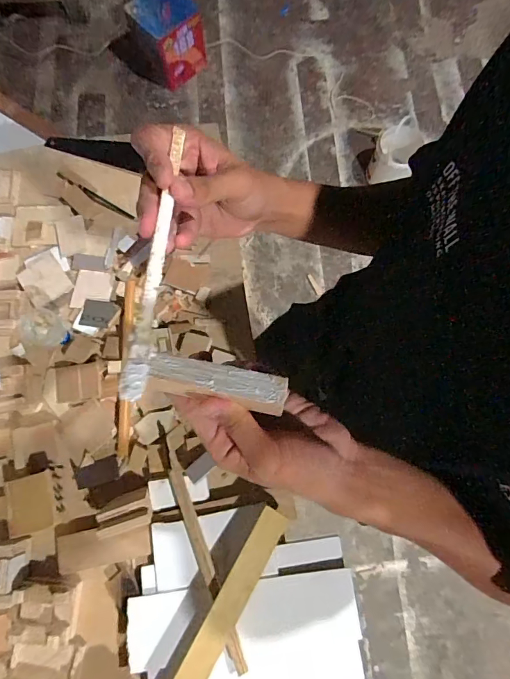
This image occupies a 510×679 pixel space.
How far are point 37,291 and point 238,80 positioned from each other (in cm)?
153.6

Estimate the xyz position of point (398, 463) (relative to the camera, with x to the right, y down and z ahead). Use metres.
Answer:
(0.120, 0.104, 0.337)

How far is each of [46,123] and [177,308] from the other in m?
1.606

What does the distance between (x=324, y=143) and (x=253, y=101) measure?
37.6 centimetres

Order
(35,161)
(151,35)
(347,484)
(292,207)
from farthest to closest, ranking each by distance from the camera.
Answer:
(151,35)
(35,161)
(292,207)
(347,484)

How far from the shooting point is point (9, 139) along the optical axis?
1.377m

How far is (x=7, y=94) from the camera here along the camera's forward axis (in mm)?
1763

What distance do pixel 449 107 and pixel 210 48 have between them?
111.9 cm

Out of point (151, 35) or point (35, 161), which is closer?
point (35, 161)

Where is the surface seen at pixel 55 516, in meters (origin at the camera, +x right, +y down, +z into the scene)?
(-0.335, 0.299, 0.679)

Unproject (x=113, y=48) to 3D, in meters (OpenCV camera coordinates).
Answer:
(-0.645, -1.327, 1.843)

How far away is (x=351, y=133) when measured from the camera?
5.805 feet

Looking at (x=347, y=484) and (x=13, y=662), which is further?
(x=13, y=662)

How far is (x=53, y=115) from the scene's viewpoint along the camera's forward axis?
1814 millimetres

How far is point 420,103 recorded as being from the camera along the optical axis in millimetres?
1789

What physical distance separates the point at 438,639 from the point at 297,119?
206.6cm

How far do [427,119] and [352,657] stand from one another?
77.33 inches

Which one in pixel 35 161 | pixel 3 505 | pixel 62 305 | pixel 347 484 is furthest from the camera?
pixel 35 161

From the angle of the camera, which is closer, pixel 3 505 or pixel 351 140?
pixel 3 505

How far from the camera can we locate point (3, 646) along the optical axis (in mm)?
640

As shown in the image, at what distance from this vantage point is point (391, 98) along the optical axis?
1.830 m

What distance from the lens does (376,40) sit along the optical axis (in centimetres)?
188.7

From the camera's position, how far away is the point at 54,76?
1813mm
